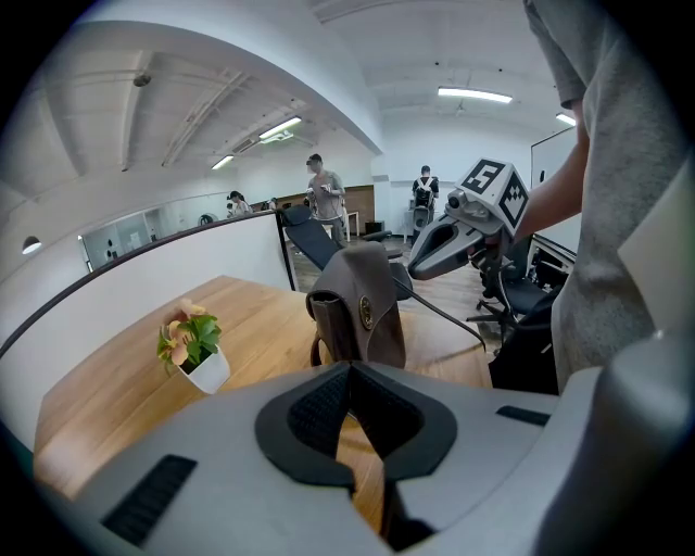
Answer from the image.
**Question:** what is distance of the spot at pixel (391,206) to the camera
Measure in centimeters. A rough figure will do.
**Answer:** Relative to the camera, the spot at pixel (391,206) sits at a depth of 393cm.

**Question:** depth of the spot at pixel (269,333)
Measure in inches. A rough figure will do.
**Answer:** Looking through the camera, the spot at pixel (269,333) is about 14in away.

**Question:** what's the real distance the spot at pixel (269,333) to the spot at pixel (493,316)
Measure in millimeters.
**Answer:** A string stretched from the spot at pixel (269,333) to the spot at pixel (493,316) would measure 1682mm.

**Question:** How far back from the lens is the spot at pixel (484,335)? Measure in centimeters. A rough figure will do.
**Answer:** From where the picture was taken, the spot at pixel (484,335) is about 113cm away.

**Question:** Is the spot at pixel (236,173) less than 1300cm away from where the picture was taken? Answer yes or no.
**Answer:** yes

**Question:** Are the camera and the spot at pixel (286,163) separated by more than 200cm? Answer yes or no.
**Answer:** yes

